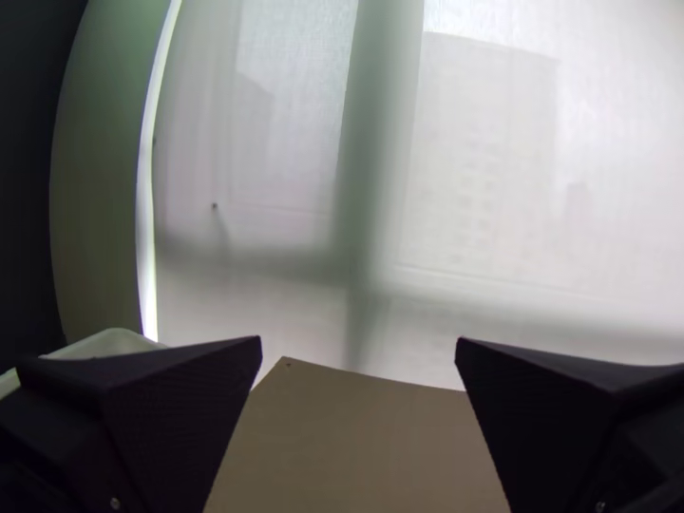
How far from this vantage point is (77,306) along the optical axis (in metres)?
0.86

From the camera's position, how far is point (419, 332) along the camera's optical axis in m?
0.64

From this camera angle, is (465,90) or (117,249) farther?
(117,249)

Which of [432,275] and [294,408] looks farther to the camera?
[432,275]

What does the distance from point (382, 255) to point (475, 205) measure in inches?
7.89

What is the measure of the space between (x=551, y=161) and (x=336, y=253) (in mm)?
457

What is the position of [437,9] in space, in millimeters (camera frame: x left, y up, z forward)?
(-180, 486, 488)

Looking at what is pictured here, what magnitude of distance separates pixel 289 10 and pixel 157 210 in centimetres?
54.9

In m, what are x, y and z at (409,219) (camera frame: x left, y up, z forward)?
(-0.126, 0.068, 0.597)

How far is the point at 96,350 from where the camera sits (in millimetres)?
546

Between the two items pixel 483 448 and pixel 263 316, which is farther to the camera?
pixel 263 316

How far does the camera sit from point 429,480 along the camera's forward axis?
0.34 metres

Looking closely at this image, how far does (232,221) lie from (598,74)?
83.8cm

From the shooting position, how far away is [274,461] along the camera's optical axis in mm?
356

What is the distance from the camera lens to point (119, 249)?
74.4cm

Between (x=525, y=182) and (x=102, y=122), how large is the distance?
1061mm

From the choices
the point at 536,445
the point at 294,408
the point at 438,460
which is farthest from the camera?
the point at 294,408

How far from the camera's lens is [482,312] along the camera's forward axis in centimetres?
60.3

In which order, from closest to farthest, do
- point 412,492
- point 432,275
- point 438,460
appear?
point 412,492 < point 438,460 < point 432,275

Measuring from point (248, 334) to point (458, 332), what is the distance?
460 millimetres

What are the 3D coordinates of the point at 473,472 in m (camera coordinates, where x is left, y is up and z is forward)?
(-0.174, -0.292, 0.346)

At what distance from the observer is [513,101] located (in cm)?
50.1

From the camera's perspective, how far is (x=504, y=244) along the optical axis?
566 mm
